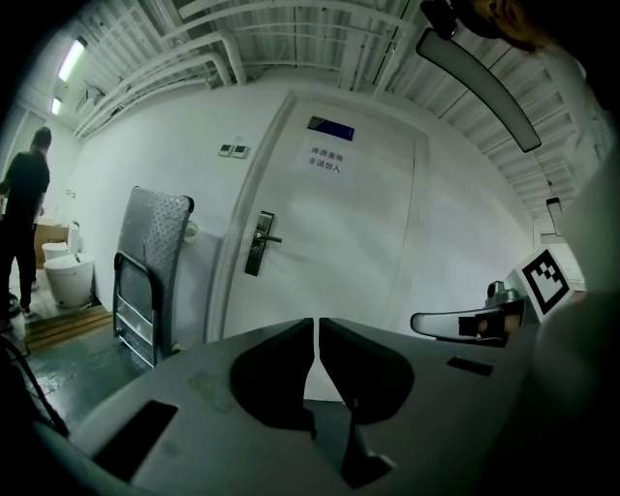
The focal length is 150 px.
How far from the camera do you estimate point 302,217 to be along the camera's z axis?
2.392ft

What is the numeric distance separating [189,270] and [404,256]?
1.257 meters

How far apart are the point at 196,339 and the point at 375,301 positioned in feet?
3.636

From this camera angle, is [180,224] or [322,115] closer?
[180,224]

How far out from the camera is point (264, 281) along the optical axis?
0.710 m

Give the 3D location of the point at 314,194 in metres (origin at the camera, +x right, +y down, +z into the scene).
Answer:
(0.012, -0.275, 0.734)

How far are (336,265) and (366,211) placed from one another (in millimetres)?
336

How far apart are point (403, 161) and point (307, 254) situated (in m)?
0.854

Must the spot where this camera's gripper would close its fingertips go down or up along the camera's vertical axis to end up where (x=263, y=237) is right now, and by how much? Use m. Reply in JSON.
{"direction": "up", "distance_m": 0.099}

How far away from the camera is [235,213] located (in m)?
0.716

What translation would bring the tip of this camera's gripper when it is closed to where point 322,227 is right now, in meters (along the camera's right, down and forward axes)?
(0.043, -0.155, 0.625)

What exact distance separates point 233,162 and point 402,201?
3.371ft

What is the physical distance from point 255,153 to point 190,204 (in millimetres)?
450

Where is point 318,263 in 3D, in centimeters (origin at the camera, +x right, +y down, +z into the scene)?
(3.1, 8.0, 73.0)

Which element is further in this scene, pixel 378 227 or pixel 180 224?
pixel 378 227

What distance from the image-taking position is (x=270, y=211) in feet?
2.356

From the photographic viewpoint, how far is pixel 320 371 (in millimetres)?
668

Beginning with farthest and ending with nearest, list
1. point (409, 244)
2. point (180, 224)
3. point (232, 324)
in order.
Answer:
point (409, 244) > point (232, 324) > point (180, 224)

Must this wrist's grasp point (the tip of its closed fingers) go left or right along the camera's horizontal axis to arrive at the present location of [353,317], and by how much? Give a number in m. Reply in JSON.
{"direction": "right", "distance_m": 0.215}

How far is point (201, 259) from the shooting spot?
0.712 m

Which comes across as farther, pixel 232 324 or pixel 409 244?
pixel 409 244

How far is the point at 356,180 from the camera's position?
0.752 m

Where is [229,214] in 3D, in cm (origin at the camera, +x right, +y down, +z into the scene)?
(-45.1, -17.8, 72.5)

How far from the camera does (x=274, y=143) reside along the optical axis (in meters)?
0.724

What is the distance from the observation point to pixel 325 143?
0.738 metres

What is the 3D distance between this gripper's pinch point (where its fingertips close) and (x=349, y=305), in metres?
0.704

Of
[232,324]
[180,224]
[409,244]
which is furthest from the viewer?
[409,244]
